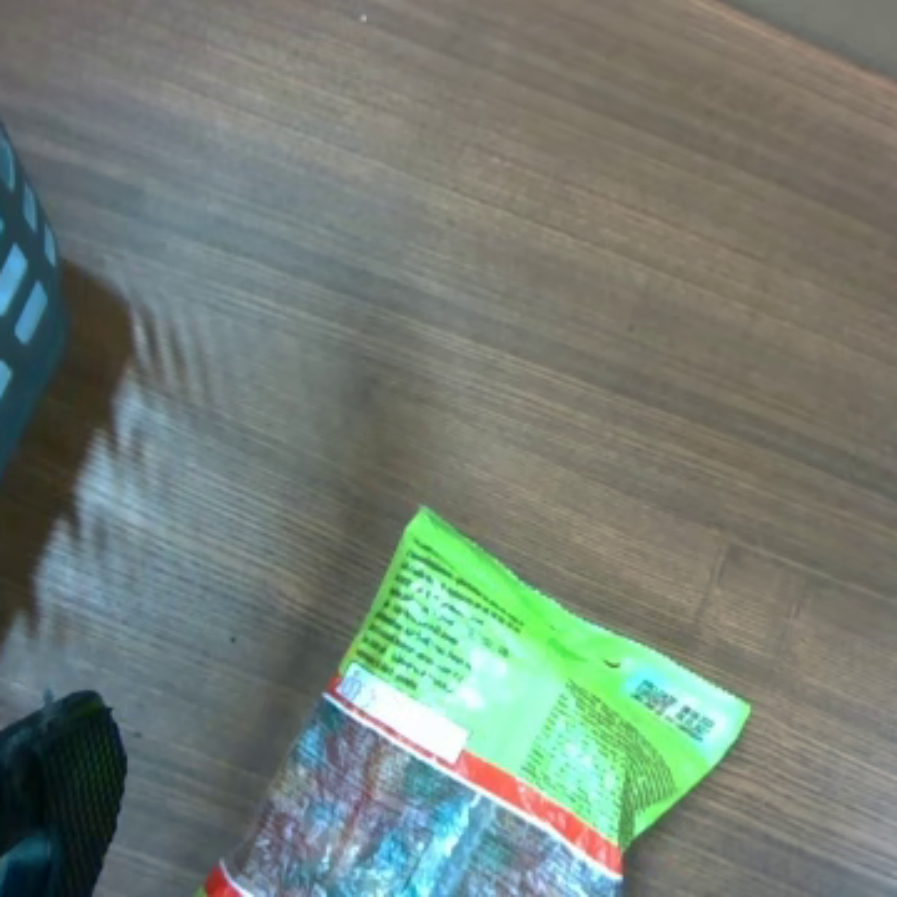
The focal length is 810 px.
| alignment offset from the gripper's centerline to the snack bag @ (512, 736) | left: 0.2 inches, down: 5.3 inches |
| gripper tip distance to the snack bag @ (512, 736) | 7.4 inches |
